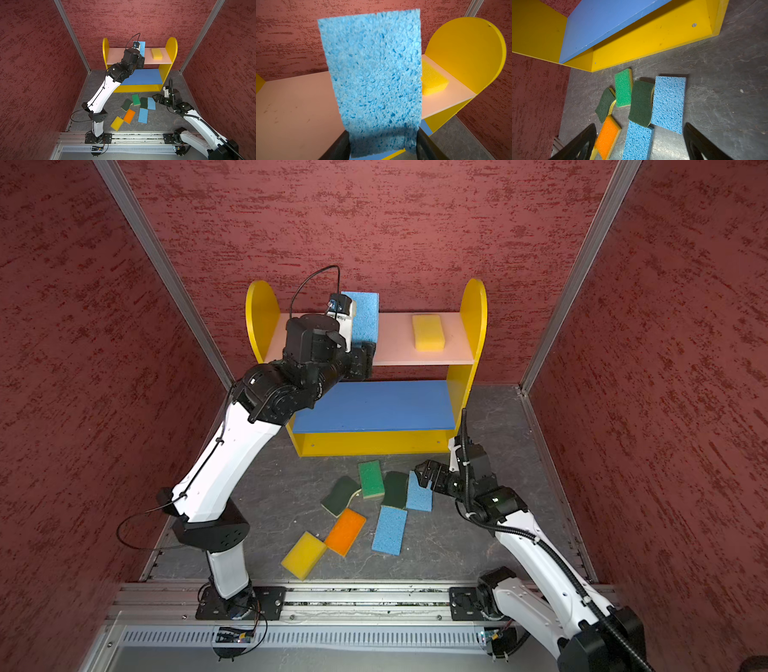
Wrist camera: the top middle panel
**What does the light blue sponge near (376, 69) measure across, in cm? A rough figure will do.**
7 cm.

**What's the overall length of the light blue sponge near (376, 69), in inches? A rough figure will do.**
4 in.

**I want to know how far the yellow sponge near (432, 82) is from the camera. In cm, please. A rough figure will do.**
21 cm.

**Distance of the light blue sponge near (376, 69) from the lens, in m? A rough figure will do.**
0.07 m.

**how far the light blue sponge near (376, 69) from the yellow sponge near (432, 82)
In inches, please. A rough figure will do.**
7 in.

